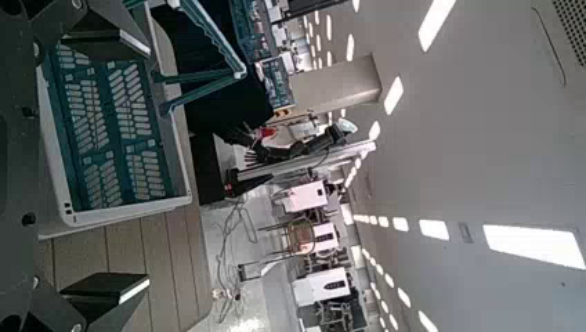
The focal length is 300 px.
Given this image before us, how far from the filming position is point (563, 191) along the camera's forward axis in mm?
2028

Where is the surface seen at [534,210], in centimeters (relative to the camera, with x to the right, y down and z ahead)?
(189.5, 34.0, 233.9)

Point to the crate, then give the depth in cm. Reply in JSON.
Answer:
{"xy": [111, 125], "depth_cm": 41.8}

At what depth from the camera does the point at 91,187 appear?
1.348ft

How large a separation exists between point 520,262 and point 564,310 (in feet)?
1.447

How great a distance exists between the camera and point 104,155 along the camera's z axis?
16.31 inches

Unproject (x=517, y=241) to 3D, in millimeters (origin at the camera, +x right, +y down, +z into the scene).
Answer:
(1965, 647, 2607)

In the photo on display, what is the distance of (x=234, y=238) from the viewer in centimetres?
323.2

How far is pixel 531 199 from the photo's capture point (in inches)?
92.16

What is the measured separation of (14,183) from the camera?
90 millimetres

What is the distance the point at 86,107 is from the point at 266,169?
203.7 centimetres

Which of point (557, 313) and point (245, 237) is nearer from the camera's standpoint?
point (557, 313)

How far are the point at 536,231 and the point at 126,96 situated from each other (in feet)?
9.664

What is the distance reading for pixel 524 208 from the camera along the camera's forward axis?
2434 mm

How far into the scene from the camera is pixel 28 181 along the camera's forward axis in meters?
0.094

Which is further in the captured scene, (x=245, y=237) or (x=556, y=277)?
(x=245, y=237)

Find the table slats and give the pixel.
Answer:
[152,263]

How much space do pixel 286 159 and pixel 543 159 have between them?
1.886m

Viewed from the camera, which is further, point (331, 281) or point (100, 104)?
point (331, 281)
